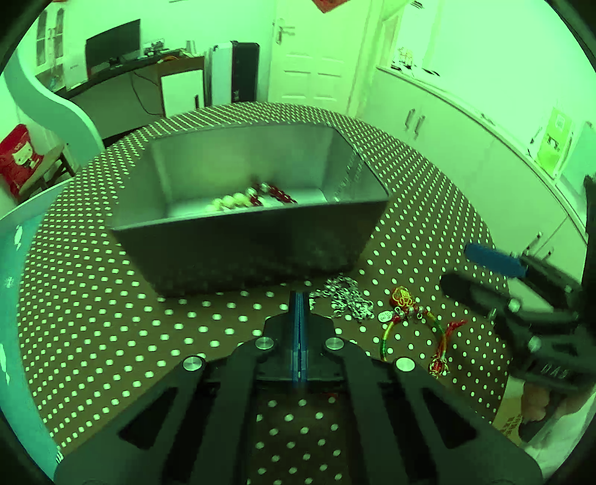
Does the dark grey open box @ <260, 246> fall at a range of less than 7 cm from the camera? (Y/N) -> N
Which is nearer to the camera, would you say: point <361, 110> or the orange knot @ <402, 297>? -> The orange knot @ <402, 297>
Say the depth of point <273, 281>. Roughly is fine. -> 14 cm
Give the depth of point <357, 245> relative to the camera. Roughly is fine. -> 13 cm
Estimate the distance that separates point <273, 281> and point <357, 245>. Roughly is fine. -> 6 cm
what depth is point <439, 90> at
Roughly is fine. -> 85 cm
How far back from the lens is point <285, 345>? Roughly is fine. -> 8 cm
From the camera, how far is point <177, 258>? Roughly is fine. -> 10 cm
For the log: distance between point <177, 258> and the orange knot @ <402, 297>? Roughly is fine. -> 14 cm
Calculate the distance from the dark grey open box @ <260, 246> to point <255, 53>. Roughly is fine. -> 163 cm
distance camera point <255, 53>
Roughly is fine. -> 113 cm
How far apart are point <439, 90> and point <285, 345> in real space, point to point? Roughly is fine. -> 136 cm
